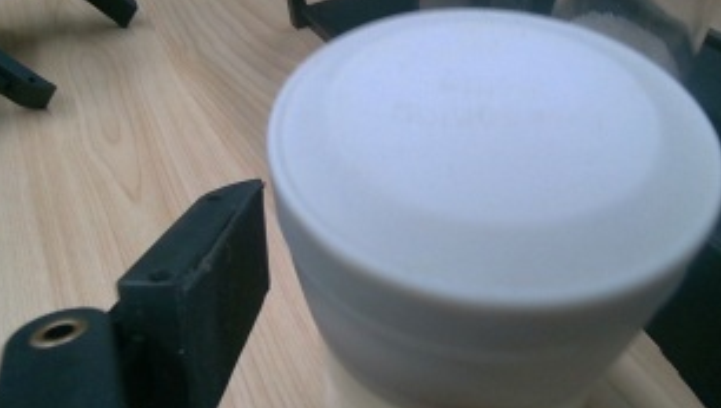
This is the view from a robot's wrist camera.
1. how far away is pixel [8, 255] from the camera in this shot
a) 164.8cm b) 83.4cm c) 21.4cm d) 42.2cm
c)
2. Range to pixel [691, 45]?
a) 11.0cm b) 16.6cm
b)
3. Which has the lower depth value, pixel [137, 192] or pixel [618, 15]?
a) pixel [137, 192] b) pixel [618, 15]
b)
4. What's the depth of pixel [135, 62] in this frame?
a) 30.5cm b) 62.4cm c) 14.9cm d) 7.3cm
a)
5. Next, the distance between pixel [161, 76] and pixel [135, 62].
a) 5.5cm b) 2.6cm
b)
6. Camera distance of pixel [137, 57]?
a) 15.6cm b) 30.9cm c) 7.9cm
b)
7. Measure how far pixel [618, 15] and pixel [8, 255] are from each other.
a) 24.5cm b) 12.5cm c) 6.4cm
a)
